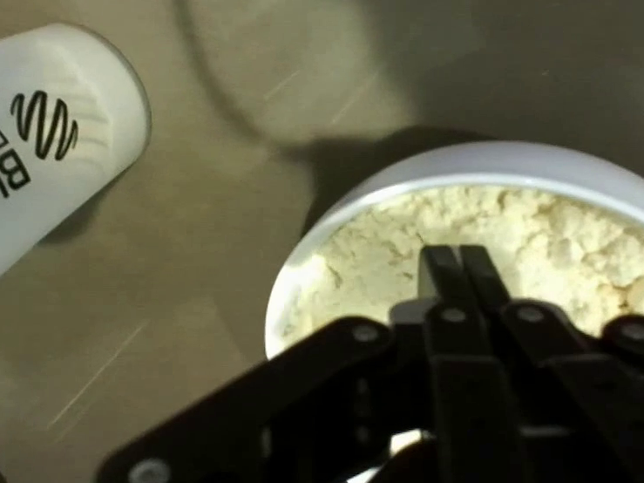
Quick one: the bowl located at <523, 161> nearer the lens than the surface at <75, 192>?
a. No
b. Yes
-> b
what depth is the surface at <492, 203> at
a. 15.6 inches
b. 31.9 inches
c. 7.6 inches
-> c
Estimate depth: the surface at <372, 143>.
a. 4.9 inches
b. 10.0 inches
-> b
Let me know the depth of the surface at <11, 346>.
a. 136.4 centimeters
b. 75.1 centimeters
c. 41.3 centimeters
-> c
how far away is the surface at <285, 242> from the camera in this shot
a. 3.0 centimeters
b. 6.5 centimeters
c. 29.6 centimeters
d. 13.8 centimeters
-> c
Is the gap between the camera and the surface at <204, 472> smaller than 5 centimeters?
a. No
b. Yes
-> a
